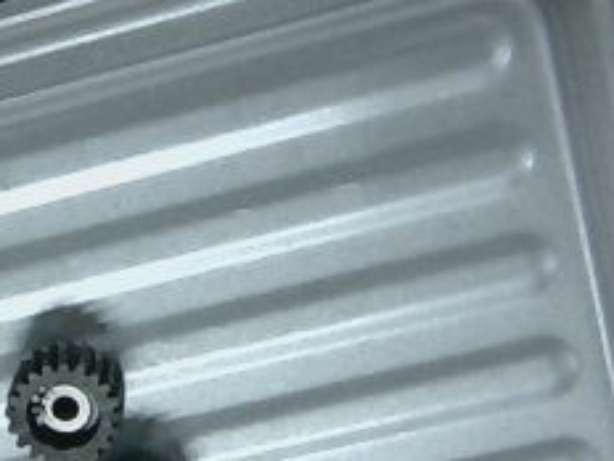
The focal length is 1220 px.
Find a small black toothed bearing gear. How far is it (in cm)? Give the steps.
Location: (70, 385)
Endpoints: (9, 404), (123, 404)
Apparent size = 123 − 9 = 114 px
True size ≈ 2.0 cm
Distance = focal length × true size ÷ apparent size = 1220 × 2.0 ÷ 114 = 21.4 cm
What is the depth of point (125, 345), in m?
0.228
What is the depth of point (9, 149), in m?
0.222
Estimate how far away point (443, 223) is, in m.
0.221
